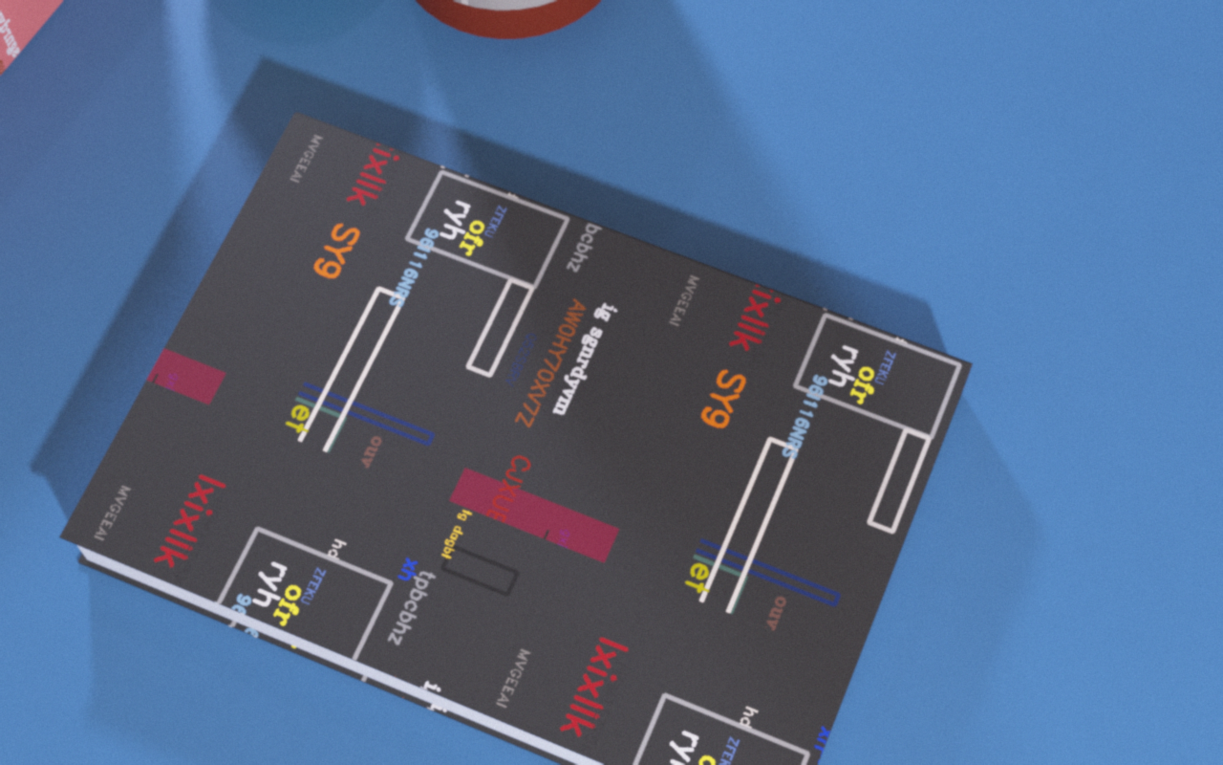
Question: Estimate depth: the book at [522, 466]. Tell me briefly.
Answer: The distance between the lens and the book at [522, 466] is 53.2 centimetres.

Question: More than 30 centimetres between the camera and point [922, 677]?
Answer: yes

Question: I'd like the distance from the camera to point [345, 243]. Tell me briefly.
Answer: The camera sees point [345, 243] at a depth of 55.7 centimetres.

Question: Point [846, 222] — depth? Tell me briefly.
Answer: The z-distance from the camera to point [846, 222] is 58.1 centimetres.

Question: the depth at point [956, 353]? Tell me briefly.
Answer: In camera coordinates, point [956, 353] has a depth of 56.5 centimetres.

